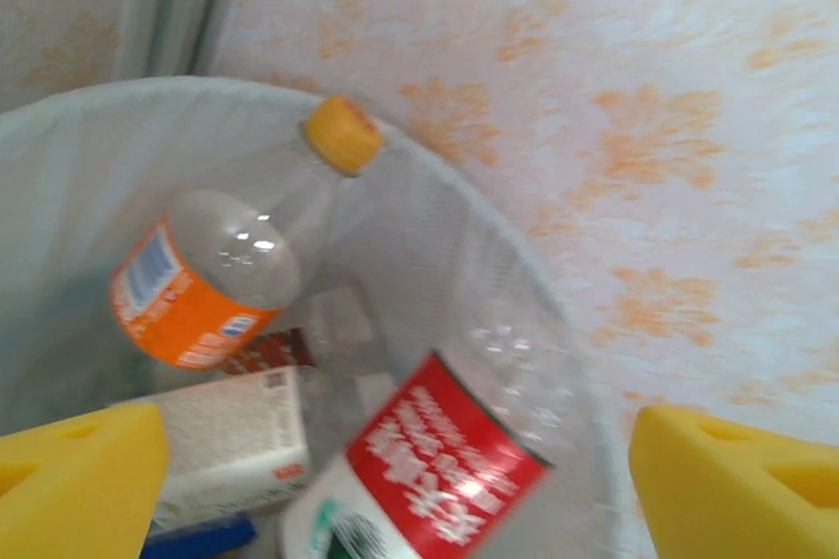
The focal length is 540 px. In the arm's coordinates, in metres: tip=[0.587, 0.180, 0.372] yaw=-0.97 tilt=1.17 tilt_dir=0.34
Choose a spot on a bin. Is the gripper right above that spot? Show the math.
Bin: pixel (68, 175)
Spot straight below the gripper: (171, 547)
Gap right in the picture ~ -0.079 m
Gap up in the picture ~ 0.104 m
Picture right, in the arm's axes = (cos(yaw), sin(yaw)) = (cos(-0.97), sin(-0.97)) = (0.565, -0.825)
Picture up, in the arm's axes = (-sin(yaw), cos(yaw)) = (0.825, 0.565)
Move = gap right * picture right + gap up * picture up = -0.079 * (0.565, -0.825) + 0.104 * (0.825, 0.565) = (0.041, 0.124) m
Goal = tip + move = (0.587, 0.180) + (0.041, 0.124) = (0.628, 0.304) m
Distance to move = sqrt(0.041**2 + 0.124**2) = 0.131 m
Lined up (within 0.02 m)? 0.131 >= 0.02, so no
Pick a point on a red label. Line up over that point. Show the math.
Red label: pixel (439, 463)
Spot straight below the gripper: (171, 547)
Gap right in the picture ~ 0.059 m
Gap up in the picture ~ 0.018 m
Picture right, in the arm's axes = (cos(yaw), sin(yaw)) = (cos(-0.97), sin(-0.97)) = (0.565, -0.825)
Picture up, in the arm's axes = (-sin(yaw), cos(yaw)) = (0.825, 0.565)
Move = gap right * picture right + gap up * picture up = 0.059 * (0.565, -0.825) + 0.018 * (0.825, 0.565) = (0.048, -0.039) m
Goal = tip + move = (0.587, 0.180) + (0.048, -0.039) = (0.635, 0.141) m
Distance to move = sqrt(0.048**2 + (-0.039)**2) = 0.062 m
Lined up to begin with (within 0.02 m)? 0.062 >= 0.02, so no
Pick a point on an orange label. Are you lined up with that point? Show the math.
Orange label: pixel (184, 323)
Spot straight below the gripper: (171, 547)
Gap right in the picture ~ -0.023 m (as if seen from straight overhead; perspective puts the point's pixel right of the landing spot)
Gap up in the picture ~ 0.076 m
Picture right, in the arm's axes = (cos(yaw), sin(yaw)) = (cos(-0.97), sin(-0.97)) = (0.565, -0.825)
Picture up, in the arm's axes = (-sin(yaw), cos(yaw)) = (0.825, 0.565)
Move = gap right * picture right + gap up * picture up = -0.023 * (0.565, -0.825) + 0.076 * (0.825, 0.565) = (0.050, 0.062) m
Goal = tip + move = (0.587, 0.180) + (0.050, 0.062) = (0.637, 0.242) m
Distance to move = sqrt(0.050**2 + 0.062**2) = 0.080 m
Lined up (within 0.02 m)? 0.080 >= 0.02, so no
